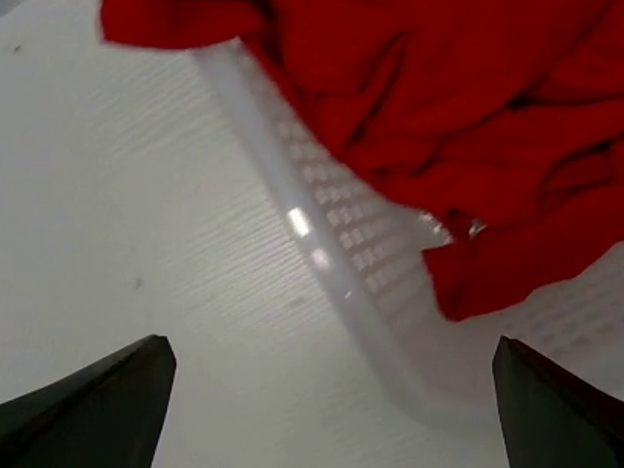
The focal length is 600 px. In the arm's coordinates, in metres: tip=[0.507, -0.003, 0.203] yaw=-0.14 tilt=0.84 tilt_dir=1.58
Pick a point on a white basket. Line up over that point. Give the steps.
White basket: at (357, 270)
Going straight down, the gripper lands at: (377, 317)
Gap right in the image ≈ -0.009 m
Gap up in the image ≈ 0.018 m
Image right, in the arm's axes = (cos(yaw), sin(yaw)) = (cos(-0.14), sin(-0.14)) = (0.990, -0.140)
Image up, in the arm's axes = (-sin(yaw), cos(yaw)) = (0.140, 0.990)
Move = gap right · image right + gap up · image up = -0.009 · (0.990, -0.140) + 0.018 · (0.140, 0.990) = (-0.006, 0.019) m
Target = tip + move = (0.507, -0.003) + (-0.006, 0.019) = (0.501, 0.016) m
Length of the move = √((-0.006)² + 0.019²) = 0.01992 m
Already lined up (within 0.02 m)? 0.01992 < 0.02, so yes
